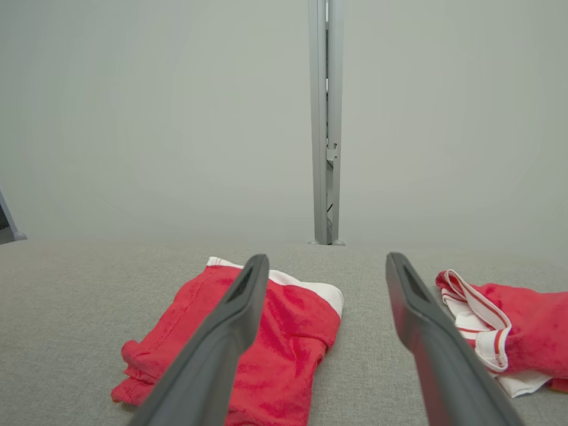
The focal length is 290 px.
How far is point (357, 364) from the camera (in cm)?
25.7
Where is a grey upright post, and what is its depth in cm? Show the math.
Location: (323, 119)
Edge pixels: (311, 122), (341, 122)
Size in pixels = 341 - 311 = 30 px
Actual size ≈ 7.2 cm
Distance = focal length * actual size / size in pixels = 290 * 7.2 / 30 = 69.6 cm
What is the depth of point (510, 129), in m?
0.649
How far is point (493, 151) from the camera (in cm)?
67.0
